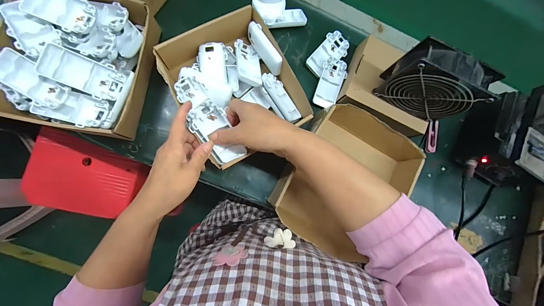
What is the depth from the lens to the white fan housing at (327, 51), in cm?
45.1
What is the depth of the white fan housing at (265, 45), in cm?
39.8
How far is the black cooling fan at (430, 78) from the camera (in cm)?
35.8
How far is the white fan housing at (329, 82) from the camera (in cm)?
44.2
